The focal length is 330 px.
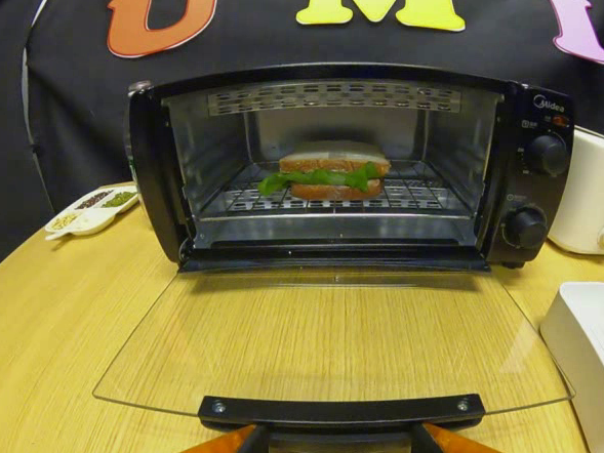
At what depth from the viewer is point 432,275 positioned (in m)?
0.273

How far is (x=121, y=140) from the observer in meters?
0.656

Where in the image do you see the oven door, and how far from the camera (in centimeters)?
[331,344], 21.1 centimeters

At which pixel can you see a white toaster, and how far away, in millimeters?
(598, 191), 228 millimeters

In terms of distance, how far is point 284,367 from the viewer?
0.196 metres

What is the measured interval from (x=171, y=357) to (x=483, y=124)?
1.003 feet

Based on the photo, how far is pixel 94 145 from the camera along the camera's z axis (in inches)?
25.88

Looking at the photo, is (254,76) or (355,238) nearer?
(254,76)

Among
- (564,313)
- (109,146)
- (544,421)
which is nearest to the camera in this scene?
(544,421)

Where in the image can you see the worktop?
(24, 375)

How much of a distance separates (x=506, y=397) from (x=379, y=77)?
0.244m

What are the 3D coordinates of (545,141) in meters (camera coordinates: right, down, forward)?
(0.163, -0.079, 0.177)

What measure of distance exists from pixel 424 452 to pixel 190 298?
0.236m

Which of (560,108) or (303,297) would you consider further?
(303,297)

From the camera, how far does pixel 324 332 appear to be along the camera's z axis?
22.3cm

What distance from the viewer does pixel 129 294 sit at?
0.290 metres

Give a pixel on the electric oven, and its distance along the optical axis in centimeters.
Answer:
(352, 165), 28.7 centimeters

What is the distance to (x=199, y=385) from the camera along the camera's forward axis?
187 mm

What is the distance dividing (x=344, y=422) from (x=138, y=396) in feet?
0.493

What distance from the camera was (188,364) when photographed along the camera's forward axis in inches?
8.08

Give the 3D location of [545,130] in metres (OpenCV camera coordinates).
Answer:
(0.164, -0.089, 0.177)
